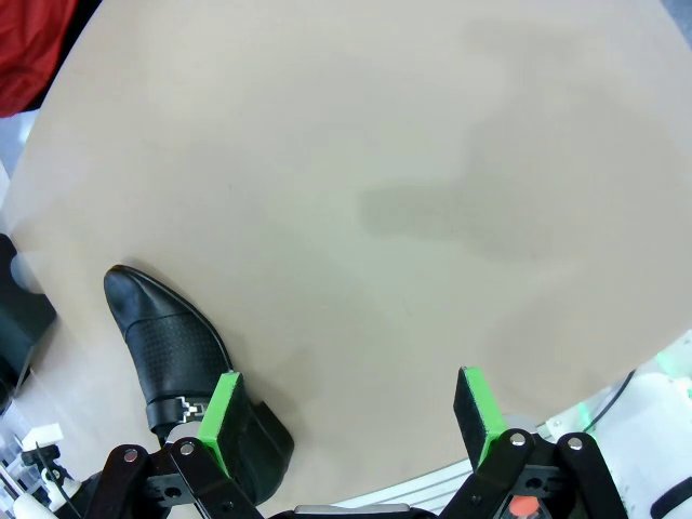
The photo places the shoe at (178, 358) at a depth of 0.330 m.
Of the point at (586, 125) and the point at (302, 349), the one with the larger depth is the point at (302, 349).
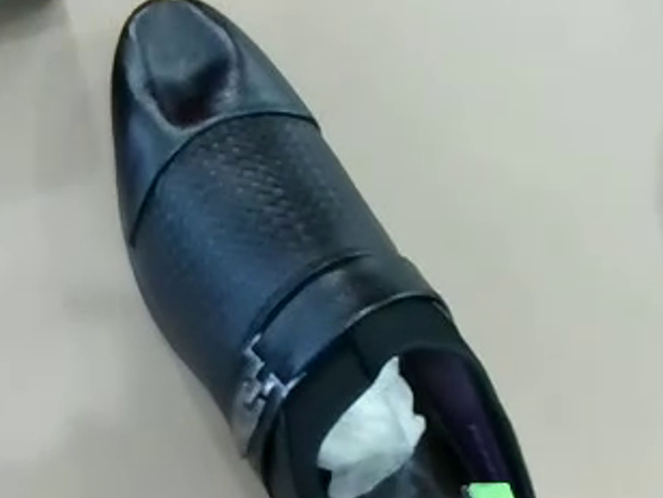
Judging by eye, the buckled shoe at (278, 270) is 0.260 m from the camera.
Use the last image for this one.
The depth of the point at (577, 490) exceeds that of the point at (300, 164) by 0.066 m.
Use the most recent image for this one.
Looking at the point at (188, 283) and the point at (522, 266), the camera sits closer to the point at (188, 283).
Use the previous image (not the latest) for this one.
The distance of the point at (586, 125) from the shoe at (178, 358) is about 0.384 m.
